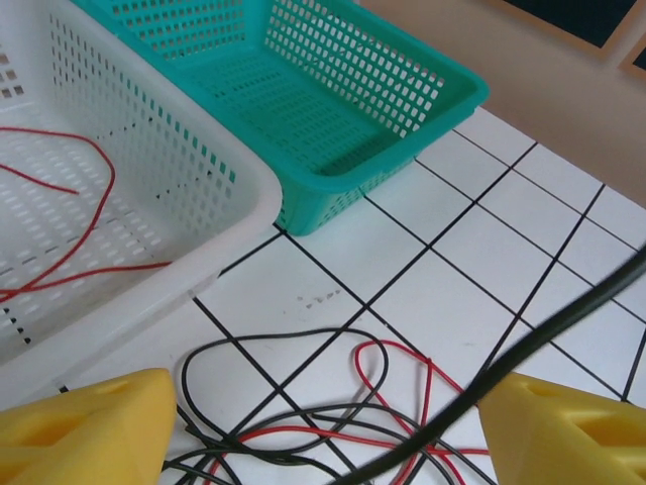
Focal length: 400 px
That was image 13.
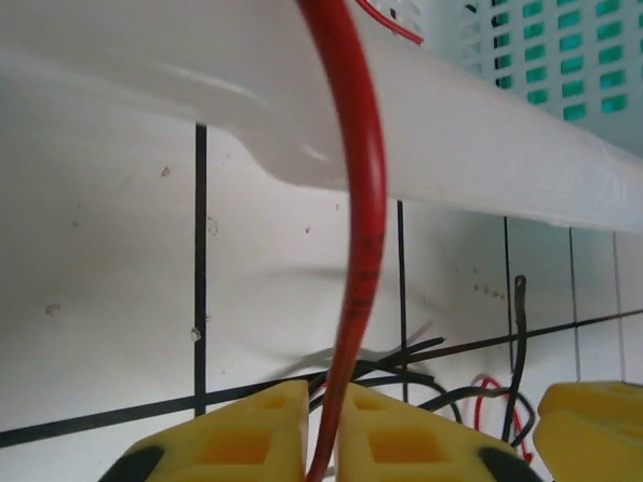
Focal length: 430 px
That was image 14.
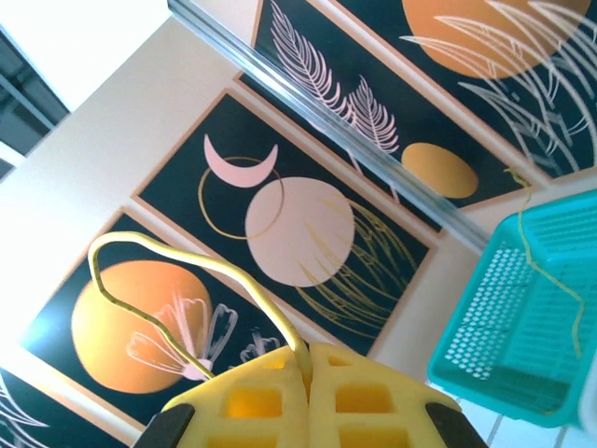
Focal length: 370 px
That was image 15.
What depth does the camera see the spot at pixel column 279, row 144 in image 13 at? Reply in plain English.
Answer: The estimated depth of the spot at pixel column 279, row 144 in image 13 from the camera is 43.1 centimeters.
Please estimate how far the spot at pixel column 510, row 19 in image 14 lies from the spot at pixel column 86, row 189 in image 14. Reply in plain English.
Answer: Straight-line distance, the spot at pixel column 510, row 19 in image 14 to the spot at pixel column 86, row 189 in image 14: 19.9 centimeters.
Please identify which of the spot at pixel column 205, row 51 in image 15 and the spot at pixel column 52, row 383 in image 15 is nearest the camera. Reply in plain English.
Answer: Between the spot at pixel column 52, row 383 in image 15 and the spot at pixel column 205, row 51 in image 15, the nearer to the camera turns out to be the spot at pixel column 52, row 383 in image 15.
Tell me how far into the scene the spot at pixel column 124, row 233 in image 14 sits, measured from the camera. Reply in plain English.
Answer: The range from the camera to the spot at pixel column 124, row 233 in image 14 is 12.3 centimeters.
